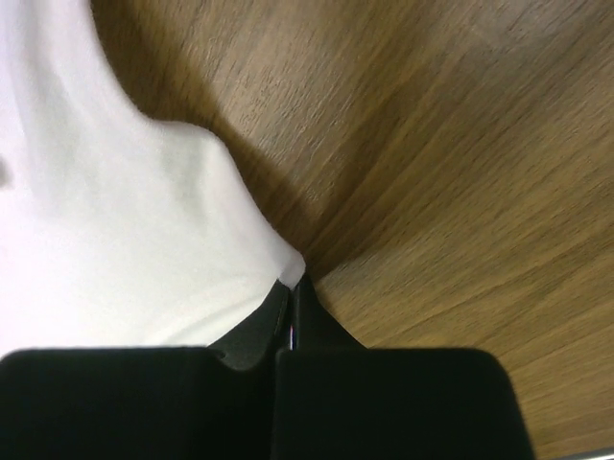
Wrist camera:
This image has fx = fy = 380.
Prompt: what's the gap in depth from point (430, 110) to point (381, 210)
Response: How much farther point (381, 210) is than point (430, 110) from the camera: 23 millimeters.

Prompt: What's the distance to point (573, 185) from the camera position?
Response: The photo places point (573, 185) at a depth of 104 millimeters.

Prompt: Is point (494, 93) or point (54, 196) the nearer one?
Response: Of the two, point (494, 93) and point (54, 196), the one nearest the camera is point (494, 93).

